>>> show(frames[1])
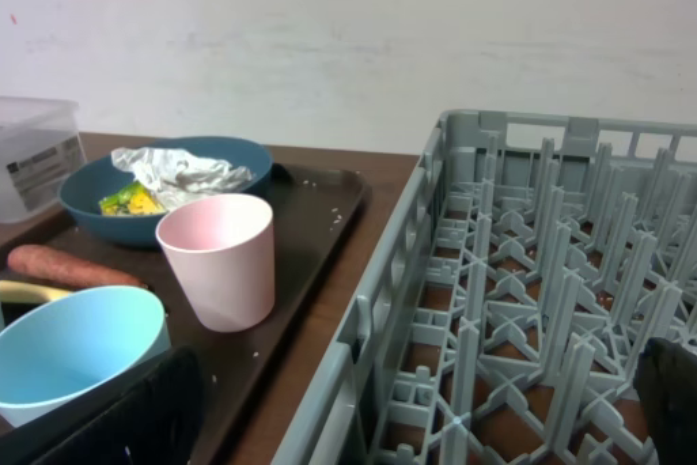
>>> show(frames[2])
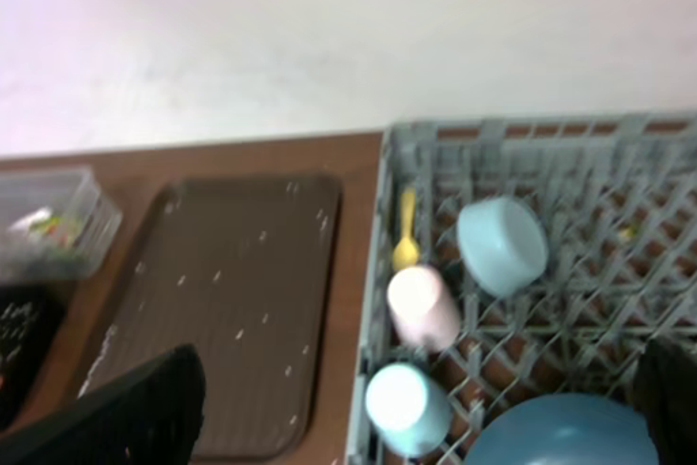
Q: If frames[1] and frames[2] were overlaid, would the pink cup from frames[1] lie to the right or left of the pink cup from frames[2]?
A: left
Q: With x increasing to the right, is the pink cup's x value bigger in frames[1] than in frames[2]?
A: no
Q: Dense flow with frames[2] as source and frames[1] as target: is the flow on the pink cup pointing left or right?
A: left
